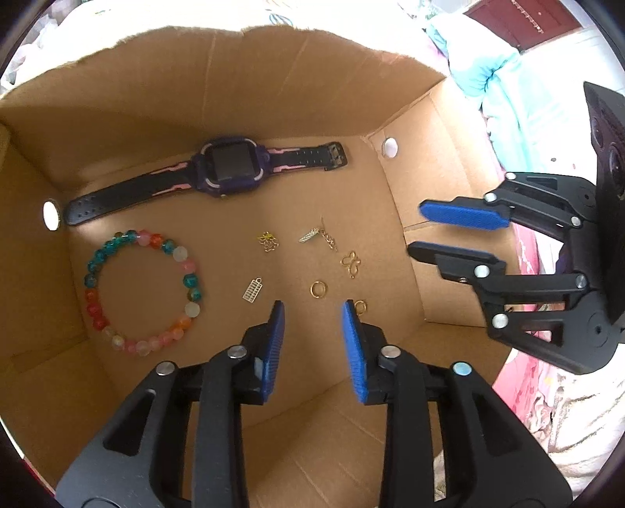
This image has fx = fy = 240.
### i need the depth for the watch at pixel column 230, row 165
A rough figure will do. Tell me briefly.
145 mm.

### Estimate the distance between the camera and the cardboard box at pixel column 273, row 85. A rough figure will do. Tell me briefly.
That's 111 mm.

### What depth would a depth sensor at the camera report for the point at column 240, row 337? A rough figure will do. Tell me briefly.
Roughly 146 mm.

